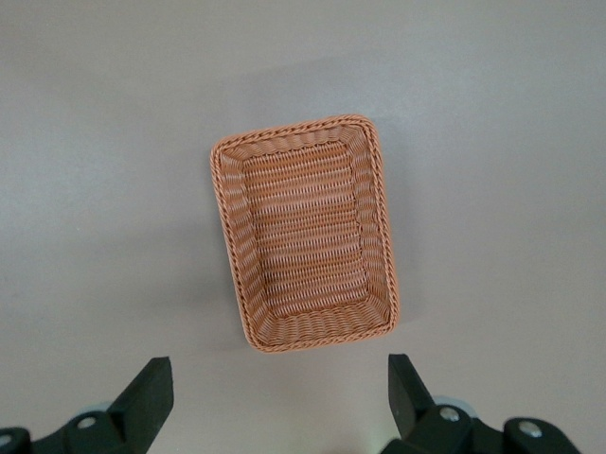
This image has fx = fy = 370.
Prompt: From the jaws, how far left or right is the basket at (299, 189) (mm)? Format: JSON Count left as positive.
Response: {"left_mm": -6}

Prompt: How far forward, along the gripper's axis, is the basket from the tips of the jaws (mm)? Format: JSON
Response: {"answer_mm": 439}

